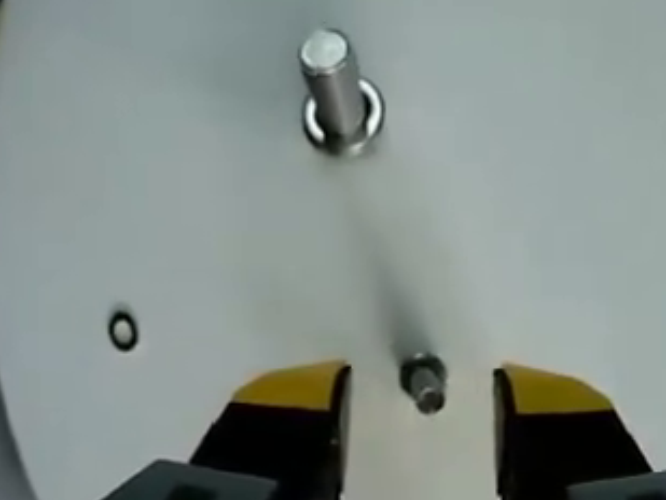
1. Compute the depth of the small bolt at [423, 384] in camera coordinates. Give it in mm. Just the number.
163
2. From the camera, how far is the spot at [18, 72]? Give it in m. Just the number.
0.243
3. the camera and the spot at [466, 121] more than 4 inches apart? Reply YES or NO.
YES
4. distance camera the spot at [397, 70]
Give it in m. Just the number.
0.201
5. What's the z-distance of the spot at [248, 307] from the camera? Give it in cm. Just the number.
19.5
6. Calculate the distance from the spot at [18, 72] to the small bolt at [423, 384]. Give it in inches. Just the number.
12.2
